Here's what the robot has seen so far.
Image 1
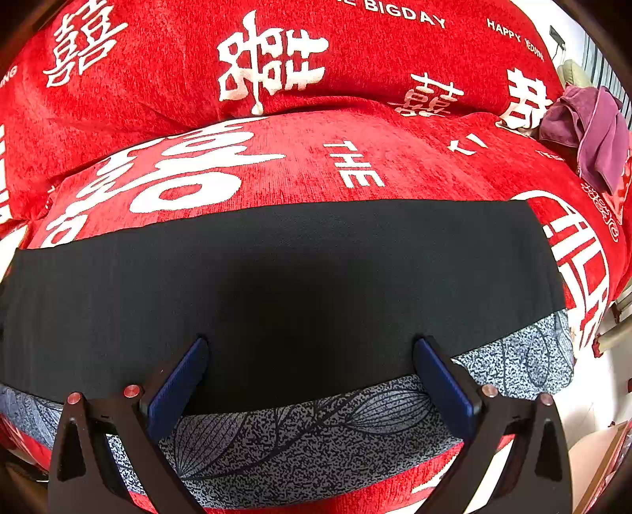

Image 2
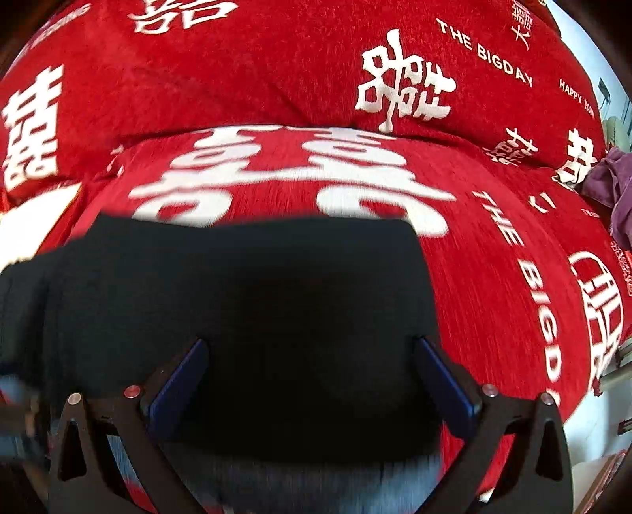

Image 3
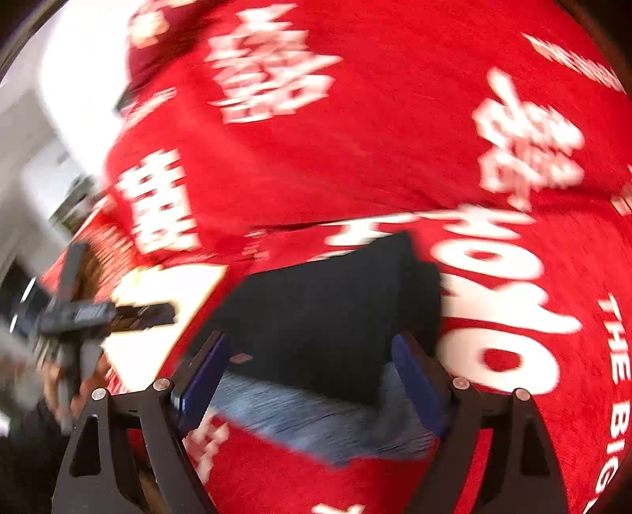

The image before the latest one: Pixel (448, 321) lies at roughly 5.5 in from the camera.
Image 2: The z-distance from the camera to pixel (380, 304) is 5.1 in.
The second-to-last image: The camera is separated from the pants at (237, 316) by 4.9 in.
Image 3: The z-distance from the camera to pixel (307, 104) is 12.9 in.
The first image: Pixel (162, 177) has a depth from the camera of 8.4 in.
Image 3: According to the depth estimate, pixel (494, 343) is 6.8 in from the camera.
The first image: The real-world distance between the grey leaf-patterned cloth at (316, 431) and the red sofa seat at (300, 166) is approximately 7.6 in.
